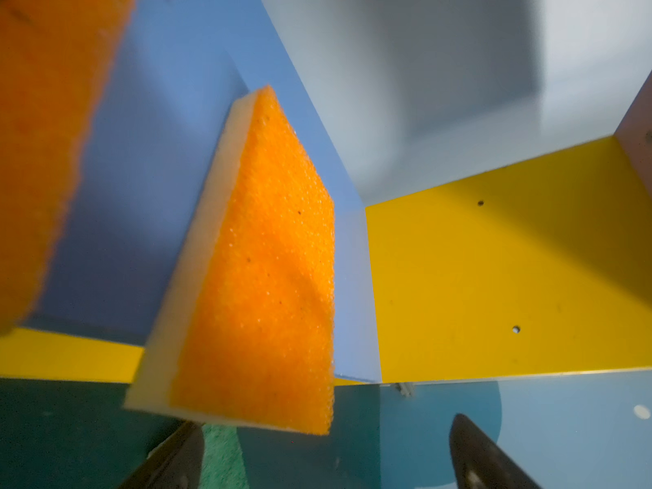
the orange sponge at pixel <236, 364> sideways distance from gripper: Left 2cm
